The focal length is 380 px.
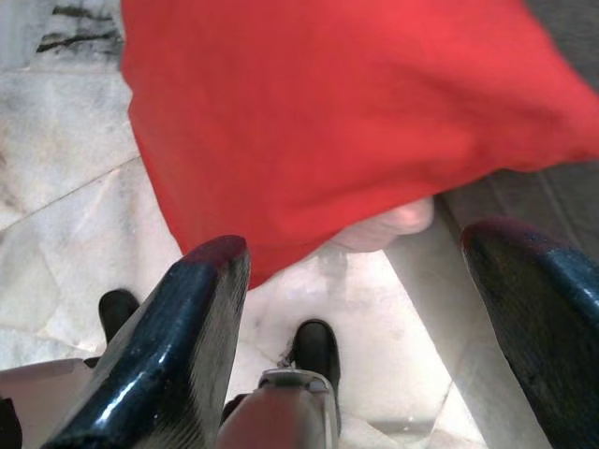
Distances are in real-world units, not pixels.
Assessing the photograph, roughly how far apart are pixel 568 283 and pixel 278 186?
24.4 centimetres

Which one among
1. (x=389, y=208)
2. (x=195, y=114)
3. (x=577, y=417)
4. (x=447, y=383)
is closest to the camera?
(x=577, y=417)

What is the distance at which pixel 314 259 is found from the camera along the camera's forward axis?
2.082 feet

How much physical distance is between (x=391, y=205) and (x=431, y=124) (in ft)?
0.235

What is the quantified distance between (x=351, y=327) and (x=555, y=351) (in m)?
0.576

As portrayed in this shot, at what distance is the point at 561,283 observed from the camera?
6.4 cm

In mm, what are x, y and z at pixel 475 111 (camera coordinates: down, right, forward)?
(-57, 90, 190)

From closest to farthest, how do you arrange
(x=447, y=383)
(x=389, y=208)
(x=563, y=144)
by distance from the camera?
(x=563, y=144) < (x=389, y=208) < (x=447, y=383)

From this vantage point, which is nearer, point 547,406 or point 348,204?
point 547,406

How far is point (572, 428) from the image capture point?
2.55 inches

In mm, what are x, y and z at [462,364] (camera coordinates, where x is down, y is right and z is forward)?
(229, 264, 604)

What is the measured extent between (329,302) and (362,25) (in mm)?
490

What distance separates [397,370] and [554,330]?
1.963ft

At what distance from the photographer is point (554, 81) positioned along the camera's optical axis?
173 millimetres

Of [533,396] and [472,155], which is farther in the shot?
[472,155]

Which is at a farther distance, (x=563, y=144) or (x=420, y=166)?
(x=420, y=166)

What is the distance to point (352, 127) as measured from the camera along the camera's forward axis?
0.226 metres

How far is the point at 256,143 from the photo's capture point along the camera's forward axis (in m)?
0.293

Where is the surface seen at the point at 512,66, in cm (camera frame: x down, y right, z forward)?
(-7.5, 10.2, 17.8)

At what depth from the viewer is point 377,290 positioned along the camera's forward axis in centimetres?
62.3

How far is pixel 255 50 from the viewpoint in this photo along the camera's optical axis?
0.254m

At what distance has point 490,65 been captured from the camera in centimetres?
18.0

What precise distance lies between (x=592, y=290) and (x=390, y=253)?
577 mm
